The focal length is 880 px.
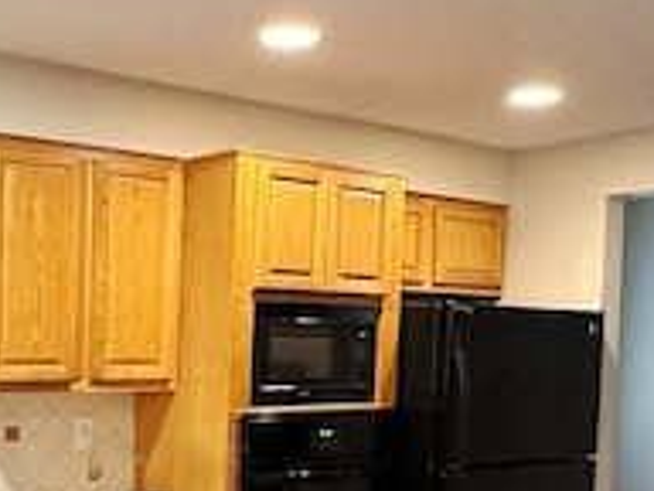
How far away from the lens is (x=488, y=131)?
370 centimetres

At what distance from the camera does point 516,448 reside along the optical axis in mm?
3264

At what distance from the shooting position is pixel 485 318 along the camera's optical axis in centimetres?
319

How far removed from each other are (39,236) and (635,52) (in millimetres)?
1811

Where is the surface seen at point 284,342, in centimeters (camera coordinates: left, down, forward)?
(16, 33, 295)

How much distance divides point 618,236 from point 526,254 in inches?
15.1

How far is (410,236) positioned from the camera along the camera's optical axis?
3.66 meters

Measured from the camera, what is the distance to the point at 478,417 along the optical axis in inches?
124

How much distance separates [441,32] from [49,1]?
1.03 m

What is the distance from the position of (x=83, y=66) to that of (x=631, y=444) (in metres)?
3.66

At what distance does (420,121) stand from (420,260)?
559 millimetres

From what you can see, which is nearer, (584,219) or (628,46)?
(628,46)

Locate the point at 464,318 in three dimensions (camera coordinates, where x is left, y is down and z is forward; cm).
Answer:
(-45, 27, 313)

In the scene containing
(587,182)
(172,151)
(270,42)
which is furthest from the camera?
(587,182)

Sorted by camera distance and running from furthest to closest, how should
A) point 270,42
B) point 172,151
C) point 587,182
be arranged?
point 587,182 > point 172,151 > point 270,42

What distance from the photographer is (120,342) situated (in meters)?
2.87

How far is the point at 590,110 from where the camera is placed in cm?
334

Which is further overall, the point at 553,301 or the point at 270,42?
the point at 553,301

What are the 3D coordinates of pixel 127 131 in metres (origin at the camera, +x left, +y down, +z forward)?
(0.68, -0.37, 2.95)

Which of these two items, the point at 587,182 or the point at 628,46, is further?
the point at 587,182

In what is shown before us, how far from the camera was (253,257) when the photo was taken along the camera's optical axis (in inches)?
114

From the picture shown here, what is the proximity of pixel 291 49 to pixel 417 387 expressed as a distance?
4.15ft

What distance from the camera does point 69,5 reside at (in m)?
2.26
